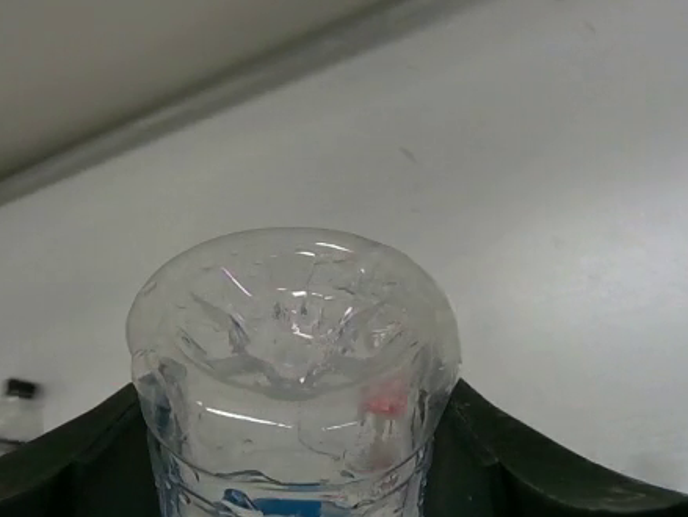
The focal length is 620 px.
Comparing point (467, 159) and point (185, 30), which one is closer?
point (467, 159)

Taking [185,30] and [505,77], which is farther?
[185,30]

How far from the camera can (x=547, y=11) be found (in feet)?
1.736

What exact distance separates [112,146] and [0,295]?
0.736 feet

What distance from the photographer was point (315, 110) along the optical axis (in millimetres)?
599

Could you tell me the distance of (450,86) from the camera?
548 millimetres

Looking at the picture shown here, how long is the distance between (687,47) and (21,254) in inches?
27.70

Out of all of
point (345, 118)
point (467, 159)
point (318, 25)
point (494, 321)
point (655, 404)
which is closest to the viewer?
point (655, 404)

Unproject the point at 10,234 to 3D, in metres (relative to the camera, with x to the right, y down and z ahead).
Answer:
(-0.406, -0.030, 0.738)

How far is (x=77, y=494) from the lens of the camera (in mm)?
77

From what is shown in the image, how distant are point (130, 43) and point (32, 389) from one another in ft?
1.220

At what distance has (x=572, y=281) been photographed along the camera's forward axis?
1.534 feet

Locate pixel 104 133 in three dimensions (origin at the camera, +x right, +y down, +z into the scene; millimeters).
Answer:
(-283, -147, 725)

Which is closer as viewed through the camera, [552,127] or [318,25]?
[552,127]

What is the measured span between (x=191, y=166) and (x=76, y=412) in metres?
0.285

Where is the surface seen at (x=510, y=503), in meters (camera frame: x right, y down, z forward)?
(0.018, 0.027, 0.068)

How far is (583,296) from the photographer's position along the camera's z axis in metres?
0.462

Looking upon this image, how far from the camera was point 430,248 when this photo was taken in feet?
1.702

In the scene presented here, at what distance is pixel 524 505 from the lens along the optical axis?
6.3 centimetres

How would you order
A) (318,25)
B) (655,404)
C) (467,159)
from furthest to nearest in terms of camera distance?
(318,25)
(467,159)
(655,404)

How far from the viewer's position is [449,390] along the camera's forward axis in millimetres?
113

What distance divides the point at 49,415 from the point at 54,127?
1.086 feet
